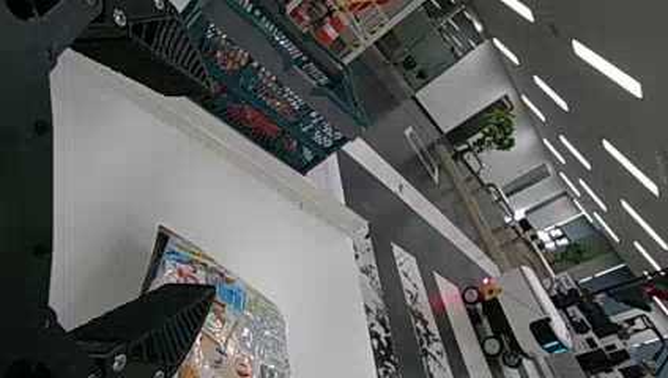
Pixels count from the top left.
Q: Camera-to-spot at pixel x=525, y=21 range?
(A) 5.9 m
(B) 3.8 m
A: (A)
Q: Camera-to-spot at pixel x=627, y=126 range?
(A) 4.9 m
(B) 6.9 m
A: (A)
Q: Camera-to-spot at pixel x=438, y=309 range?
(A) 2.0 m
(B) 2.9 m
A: (B)
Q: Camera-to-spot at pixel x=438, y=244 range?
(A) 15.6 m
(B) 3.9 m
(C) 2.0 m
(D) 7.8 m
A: (B)
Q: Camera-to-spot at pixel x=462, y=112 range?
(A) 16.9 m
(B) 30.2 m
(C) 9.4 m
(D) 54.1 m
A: (C)
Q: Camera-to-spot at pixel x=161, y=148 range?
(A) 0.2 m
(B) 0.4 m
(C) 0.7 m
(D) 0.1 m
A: (B)
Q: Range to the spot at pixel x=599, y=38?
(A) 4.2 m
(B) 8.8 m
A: (A)
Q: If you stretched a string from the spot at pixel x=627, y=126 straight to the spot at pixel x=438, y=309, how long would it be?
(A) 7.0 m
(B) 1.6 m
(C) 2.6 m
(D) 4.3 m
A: (D)
